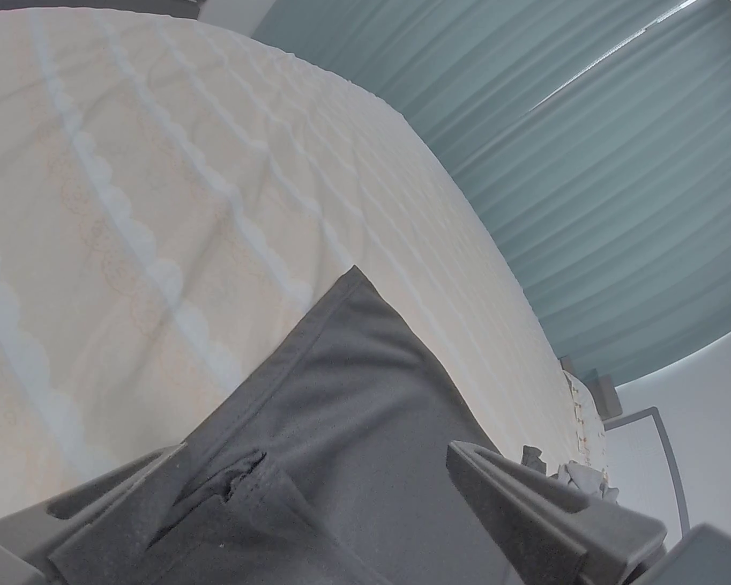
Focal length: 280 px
Query: State how much farther from the camera pixel 375,136 is than pixel 436,384.
a) 0.328 metres
b) 0.160 metres
Result: a)
Query: Could you estimate how far pixel 404,453 is from the camera?
a) 0.190 metres
b) 0.108 metres
Result: a)
Query: Give the depth of pixel 547,345 relative to the camera.
a) 1.182 metres
b) 0.265 metres
c) 2.493 metres
d) 0.560 metres
Result: a)
Query: How far apart are pixel 375,136 and pixel 404,453 in real space, point to point?
a) 1.737 metres
b) 0.367 metres
c) 1.034 metres
d) 0.616 metres
Result: d)
Query: I need to know which is nearer the camera, pixel 173,382 or pixel 273,321.
a) pixel 273,321
b) pixel 173,382
Result: b)
Query: Can you tell how far pixel 387,64 is from the camera?
a) 1.314 metres
b) 2.358 metres
Result: a)
